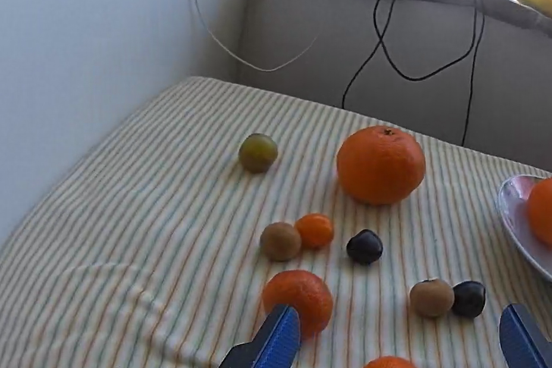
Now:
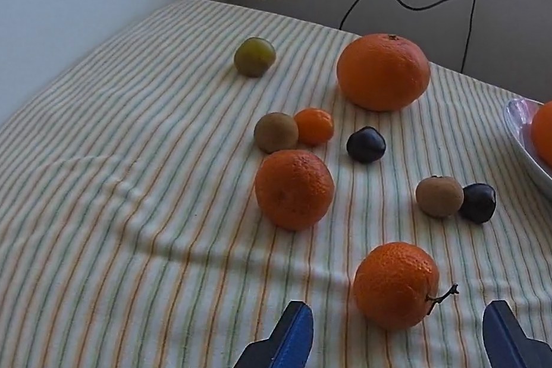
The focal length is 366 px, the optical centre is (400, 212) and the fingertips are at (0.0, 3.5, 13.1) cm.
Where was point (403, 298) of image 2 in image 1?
out of view
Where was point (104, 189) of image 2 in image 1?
[128, 299]
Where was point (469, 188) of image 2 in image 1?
[460, 286]
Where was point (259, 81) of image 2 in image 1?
[263, 177]
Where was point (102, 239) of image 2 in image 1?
[132, 348]
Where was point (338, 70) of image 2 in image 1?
[337, 163]
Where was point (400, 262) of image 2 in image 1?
out of view
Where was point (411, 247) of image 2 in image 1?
[401, 360]
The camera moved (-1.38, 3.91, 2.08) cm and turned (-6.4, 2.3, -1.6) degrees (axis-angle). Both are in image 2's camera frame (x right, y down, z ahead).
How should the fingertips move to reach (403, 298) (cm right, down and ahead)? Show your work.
Same point in image 1: out of view, so can't triangulate
Estimated depth: about 14.1 cm
Right of the camera = (x - centre x) * depth / focal length = (403 - 400) * 14.1 / 366 = 0.1 cm
Down from the camera = (y - centre y) * depth / focal length = (298 - 212) * 14.1 / 366 = 3.3 cm
Offset = (right, down, depth) - fingertips = (0.1, 3.3, 14.1) - (0.0, 3.5, 13.1) = (0.1, -0.2, 1.0) cm
If I closed now, would that point be between the fingertips? maybe
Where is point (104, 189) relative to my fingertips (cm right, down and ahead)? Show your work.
Same point in image 1: (128, 299)
Lens distortion: too large to triangulate
Estimated depth: about 14.3 cm
Right of the camera: about -15.3 cm
Down from the camera: about -1.2 cm
Offset = (right, down, depth) - fingertips = (-15.3, -1.2, 14.3) - (0.0, 3.5, 13.1) = (-15.3, -4.7, 1.2) cm
If I closed now, would that point be between the fingertips? no
